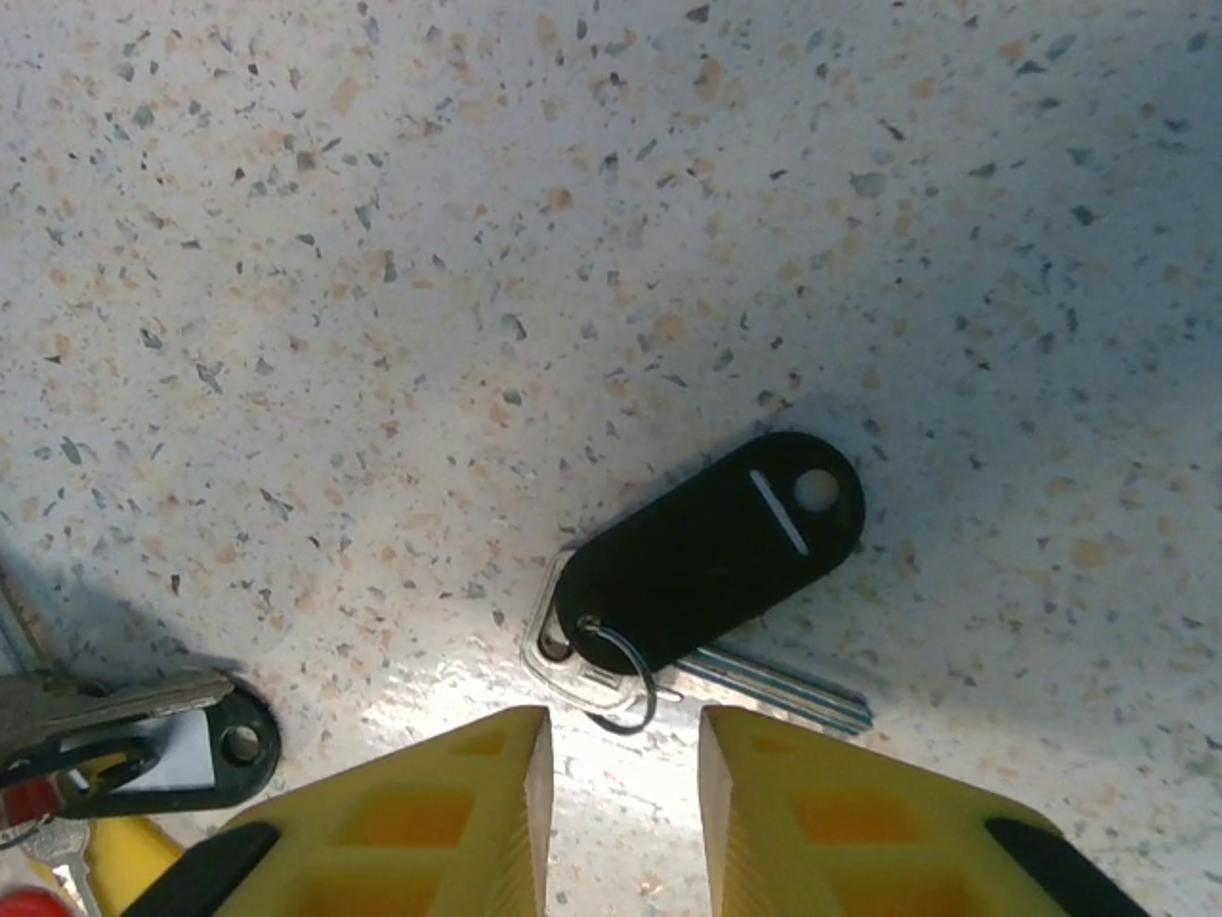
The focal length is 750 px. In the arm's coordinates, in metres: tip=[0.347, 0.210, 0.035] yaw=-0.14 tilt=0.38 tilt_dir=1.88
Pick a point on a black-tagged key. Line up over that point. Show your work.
Black-tagged key: at (711, 551)
Where the gripper would land: (646, 682)
Offset right in the image ~ 0.009 m
Offset up in the image ~ 0.020 m
Image right, in the arm's axes = (cos(yaw), sin(yaw)) = (cos(-0.14), sin(-0.14)) = (0.990, -0.140)
Image up, in the arm's axes = (-sin(yaw), cos(yaw)) = (0.140, 0.990)
Move = offset right * image right + offset up * image up = 0.009 * (0.990, -0.140) + 0.020 * (0.140, 0.990) = (0.012, 0.019) m
Goal = tip + move = (0.347, 0.210) + (0.012, 0.019) = (0.359, 0.229) m
Distance to move = sqrt(0.012**2 + 0.019**2) = 0.022 m
Lined up before the move (within 0.02 m)? 0.022 >= 0.02, so no
